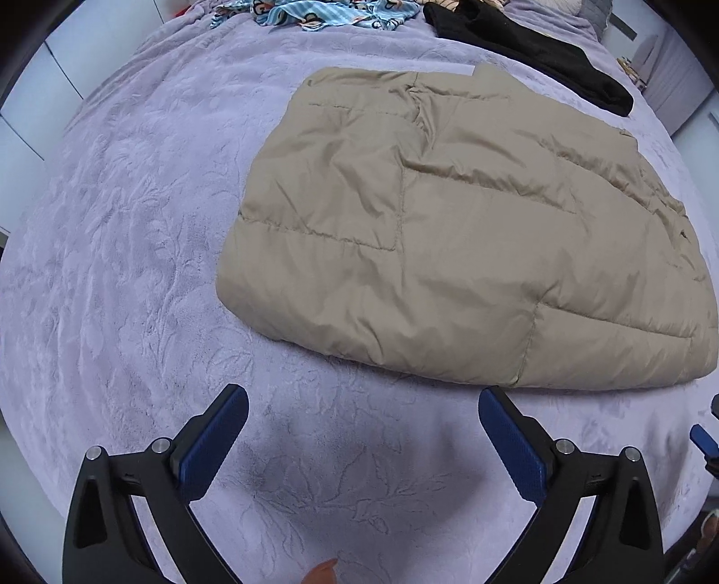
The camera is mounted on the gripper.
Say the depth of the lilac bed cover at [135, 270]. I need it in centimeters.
18.5 centimeters
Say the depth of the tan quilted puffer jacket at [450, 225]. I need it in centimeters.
14.3 centimeters
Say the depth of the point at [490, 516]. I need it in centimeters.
14.1 centimeters
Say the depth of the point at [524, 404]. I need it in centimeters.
16.6 centimeters
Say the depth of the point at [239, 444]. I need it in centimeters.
15.8 centimeters
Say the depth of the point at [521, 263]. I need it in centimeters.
13.2 centimeters
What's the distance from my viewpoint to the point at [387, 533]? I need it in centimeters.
14.1 centimeters
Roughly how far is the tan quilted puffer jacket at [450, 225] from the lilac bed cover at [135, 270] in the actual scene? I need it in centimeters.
25.5 centimeters
